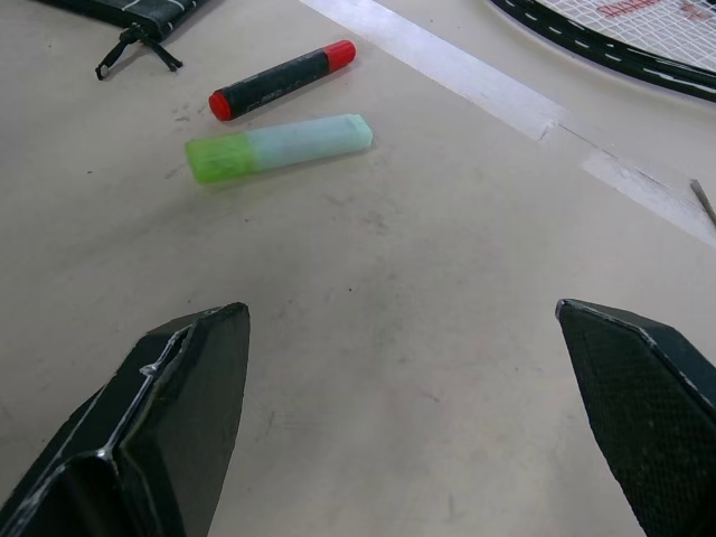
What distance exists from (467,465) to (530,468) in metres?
0.021

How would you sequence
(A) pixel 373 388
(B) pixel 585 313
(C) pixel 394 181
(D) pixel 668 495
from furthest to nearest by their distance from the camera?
(C) pixel 394 181
(A) pixel 373 388
(B) pixel 585 313
(D) pixel 668 495

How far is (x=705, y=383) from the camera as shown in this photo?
0.202 ft

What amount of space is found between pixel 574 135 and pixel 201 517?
251 mm

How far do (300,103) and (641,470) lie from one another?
20.6 centimetres

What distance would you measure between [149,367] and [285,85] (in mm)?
190

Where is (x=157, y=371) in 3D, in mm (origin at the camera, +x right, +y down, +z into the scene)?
(-29, 15, 65)

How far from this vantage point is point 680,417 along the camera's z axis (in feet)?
0.206

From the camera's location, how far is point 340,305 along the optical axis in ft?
0.544

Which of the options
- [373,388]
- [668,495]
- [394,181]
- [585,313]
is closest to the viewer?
[668,495]

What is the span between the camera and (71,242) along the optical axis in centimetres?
16.7

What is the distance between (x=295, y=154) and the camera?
0.197m

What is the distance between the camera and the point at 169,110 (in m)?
0.210

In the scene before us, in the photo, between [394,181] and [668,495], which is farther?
[394,181]

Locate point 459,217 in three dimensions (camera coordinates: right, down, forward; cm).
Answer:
(4.8, -2.3, 19.6)

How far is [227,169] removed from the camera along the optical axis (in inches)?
7.37

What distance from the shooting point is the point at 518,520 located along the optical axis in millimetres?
133

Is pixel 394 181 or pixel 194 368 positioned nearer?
pixel 194 368

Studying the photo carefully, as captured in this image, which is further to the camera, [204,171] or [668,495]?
[204,171]

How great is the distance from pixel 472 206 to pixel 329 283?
0.079m

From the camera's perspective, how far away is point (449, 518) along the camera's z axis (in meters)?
0.132

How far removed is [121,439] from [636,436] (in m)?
0.079

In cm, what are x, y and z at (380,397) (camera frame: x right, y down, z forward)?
(1.0, 4.4, 14.9)
